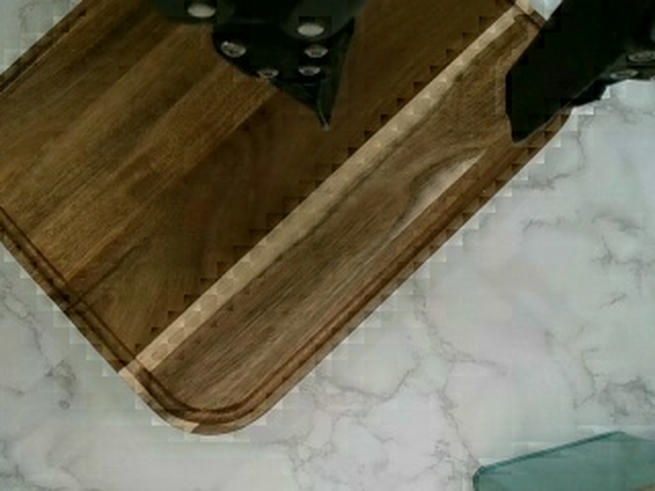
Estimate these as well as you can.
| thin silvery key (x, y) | No thin silvery key in view. |
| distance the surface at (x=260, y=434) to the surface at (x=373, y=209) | 175 millimeters. |
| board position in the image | (x=195, y=224) |
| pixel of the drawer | No drawer in view. |
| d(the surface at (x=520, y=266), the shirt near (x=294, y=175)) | Not in view. |
